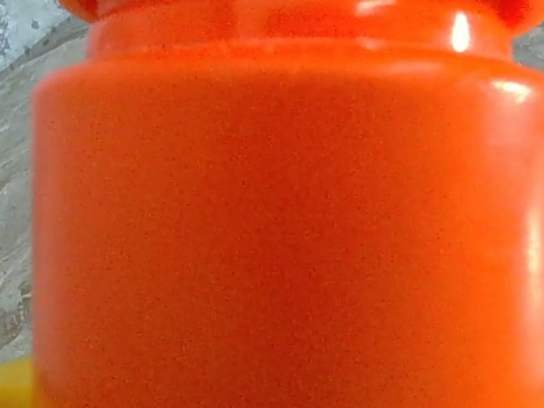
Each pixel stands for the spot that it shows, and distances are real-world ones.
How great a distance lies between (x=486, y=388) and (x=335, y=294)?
0.055ft

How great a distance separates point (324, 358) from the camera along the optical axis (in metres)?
0.047

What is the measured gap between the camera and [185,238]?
0.154 ft

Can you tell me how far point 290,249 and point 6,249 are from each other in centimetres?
40.2

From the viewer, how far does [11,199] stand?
43.4 cm

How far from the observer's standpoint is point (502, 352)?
0.049 metres

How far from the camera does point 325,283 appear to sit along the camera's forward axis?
46 mm

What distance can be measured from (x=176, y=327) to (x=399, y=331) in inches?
0.77

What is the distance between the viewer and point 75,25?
656 millimetres

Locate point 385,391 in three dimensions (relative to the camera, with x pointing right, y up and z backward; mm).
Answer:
(10, -16, -47)

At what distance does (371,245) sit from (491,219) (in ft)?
0.037

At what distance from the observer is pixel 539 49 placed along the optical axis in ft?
1.636

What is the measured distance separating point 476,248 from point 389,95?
0.051 feet

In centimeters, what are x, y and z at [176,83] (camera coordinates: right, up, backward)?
(-0.8, 1.0, -4.5)

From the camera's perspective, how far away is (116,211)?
0.049 meters

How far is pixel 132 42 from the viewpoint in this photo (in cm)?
5.2

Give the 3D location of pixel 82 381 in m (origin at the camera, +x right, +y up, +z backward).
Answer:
(-0.018, -0.017, -0.053)

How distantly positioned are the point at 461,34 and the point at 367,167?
19mm
